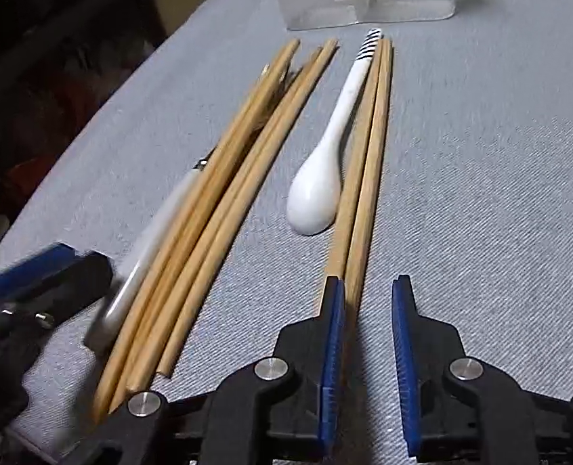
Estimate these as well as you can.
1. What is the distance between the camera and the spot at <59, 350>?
16.3 cm
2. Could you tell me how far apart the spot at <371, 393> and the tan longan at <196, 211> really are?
I'd need a view that shows the tan longan, and this one doesn't.
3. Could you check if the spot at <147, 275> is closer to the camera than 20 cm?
yes
